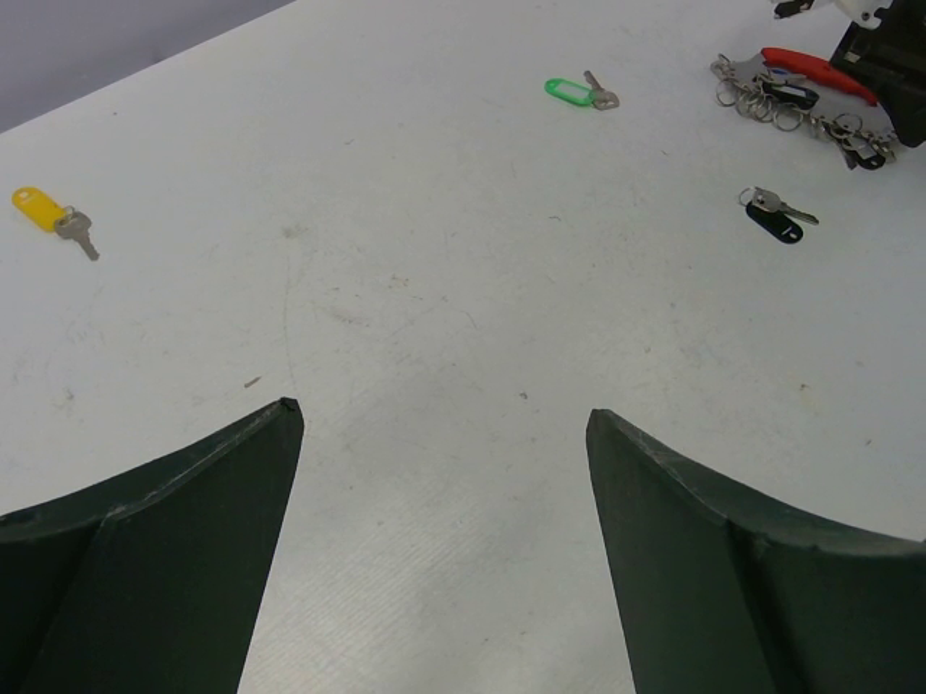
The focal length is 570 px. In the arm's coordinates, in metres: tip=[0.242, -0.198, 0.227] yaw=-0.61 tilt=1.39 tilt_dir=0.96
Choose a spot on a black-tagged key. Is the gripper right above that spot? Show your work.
Black-tagged key: pixel (779, 224)
Going straight down, the gripper lands at: (453, 556)
Offset right in the picture ≈ 0.250 m
Offset up in the picture ≈ 0.245 m
Picture right, in the arm's axes = (cos(yaw), sin(yaw)) = (cos(-0.61), sin(-0.61)) = (0.820, -0.573)
Picture up, in the arm's axes = (-sin(yaw), cos(yaw)) = (0.573, 0.820)
Move = offset right × picture right + offset up × picture up = 0.250 × (0.820, -0.573) + 0.245 × (0.573, 0.820) = (0.345, 0.058) m
New position = tip + move = (0.242, -0.198) + (0.345, 0.058) = (0.587, -0.140) m
Length of the move = √(0.345² + 0.058²) = 0.350 m
Lined up (within 0.02 m)? 0.350 ≥ 0.02, so no
